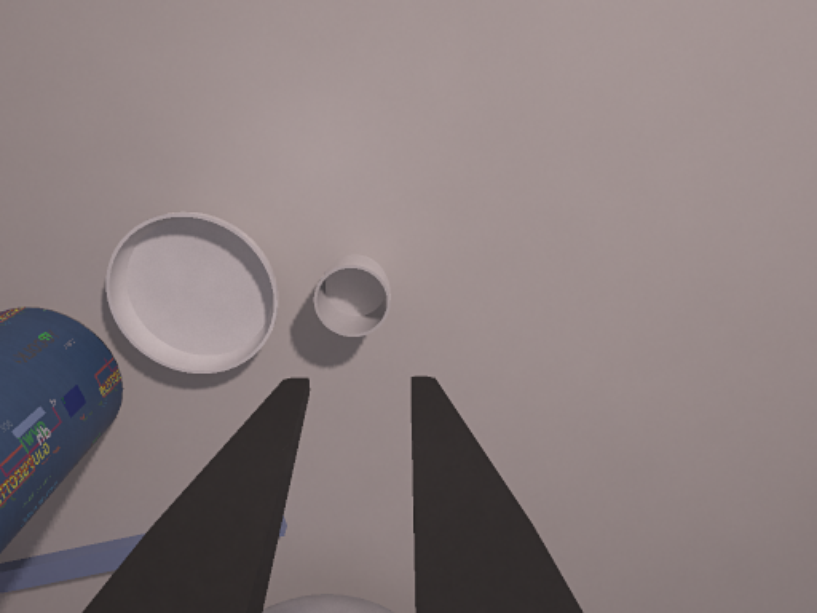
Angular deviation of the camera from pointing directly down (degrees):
20 degrees
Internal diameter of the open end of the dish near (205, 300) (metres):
0.071 m
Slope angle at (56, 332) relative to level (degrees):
90 degrees
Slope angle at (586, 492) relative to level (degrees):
0 degrees
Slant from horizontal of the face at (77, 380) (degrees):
90 degrees
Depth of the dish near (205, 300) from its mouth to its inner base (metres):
0.010 m
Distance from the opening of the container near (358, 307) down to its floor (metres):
0.018 m
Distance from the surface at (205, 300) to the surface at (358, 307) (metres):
0.070 m
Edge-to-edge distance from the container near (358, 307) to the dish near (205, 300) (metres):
0.018 m
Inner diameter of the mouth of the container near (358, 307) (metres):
0.030 m
